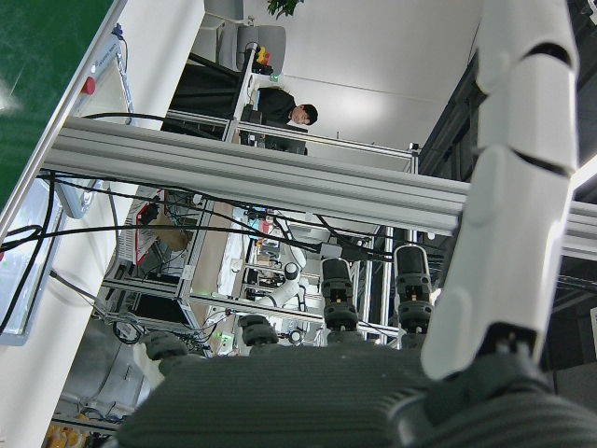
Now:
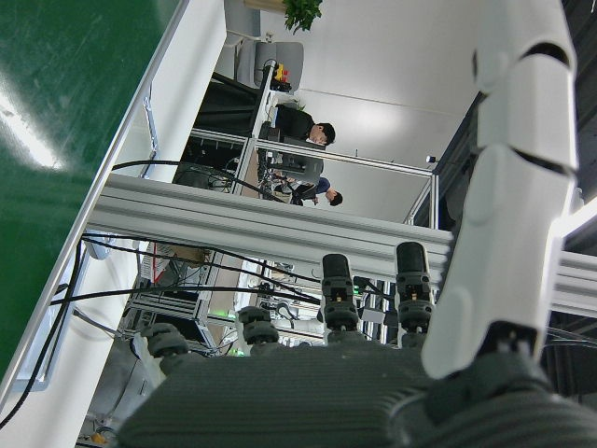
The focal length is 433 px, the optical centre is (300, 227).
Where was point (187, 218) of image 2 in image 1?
[153, 159]
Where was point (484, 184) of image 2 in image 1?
on the gripper
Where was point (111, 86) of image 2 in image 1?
[72, 13]
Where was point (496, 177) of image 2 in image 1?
on the gripper
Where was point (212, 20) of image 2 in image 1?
out of view
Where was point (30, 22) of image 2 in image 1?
out of view
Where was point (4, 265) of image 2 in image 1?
out of view
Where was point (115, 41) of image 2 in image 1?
out of view
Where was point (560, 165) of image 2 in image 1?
on the gripper
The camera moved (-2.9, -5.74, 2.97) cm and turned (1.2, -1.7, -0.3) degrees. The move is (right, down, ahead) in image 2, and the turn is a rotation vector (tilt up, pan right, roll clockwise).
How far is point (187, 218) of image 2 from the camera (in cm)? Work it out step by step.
Match in image 1: (153, 159)
Lens distortion: small
With the camera's turn undone = (153, 159) rotated by (-1.2, 1.7, 0.3) degrees = (168, 168)
Disparity in y = 168 - 218 = -50 px
Pixels from centre = 168 - 227 = -59 px
Depth = (focal length × move down - pixels from centre × move ahead) / disparity = (433 × (-5.74) - (-59) × 2.97) / (-50) = (-2485.42 - (-175.23)) / (-50) = -2310.19 / (-50) = 46.2 cm
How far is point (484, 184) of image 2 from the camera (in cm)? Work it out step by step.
Match in image 1: it moves with the camera, so can't triangulate
Depth ≈ 9.3 cm
